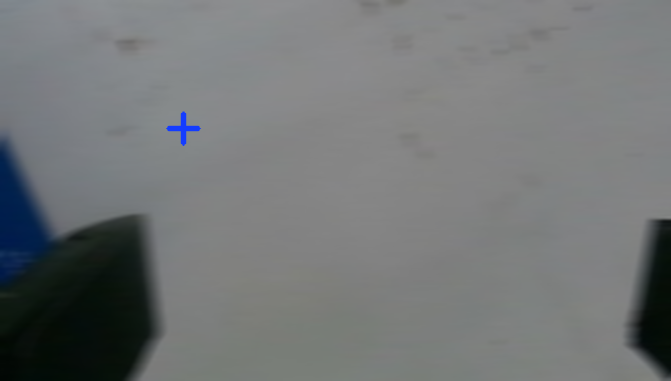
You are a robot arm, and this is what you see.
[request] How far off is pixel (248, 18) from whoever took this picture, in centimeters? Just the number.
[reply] 26.3
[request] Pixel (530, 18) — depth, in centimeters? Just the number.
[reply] 25.5
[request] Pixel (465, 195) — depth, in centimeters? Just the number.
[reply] 26.4
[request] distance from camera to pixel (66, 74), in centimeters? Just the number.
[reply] 27.0
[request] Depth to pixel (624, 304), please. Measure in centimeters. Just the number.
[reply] 26.3
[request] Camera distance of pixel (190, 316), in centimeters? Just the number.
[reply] 27.6
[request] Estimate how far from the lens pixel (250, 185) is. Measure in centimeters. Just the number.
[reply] 26.9
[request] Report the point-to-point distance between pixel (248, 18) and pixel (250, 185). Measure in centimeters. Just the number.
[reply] 8.0
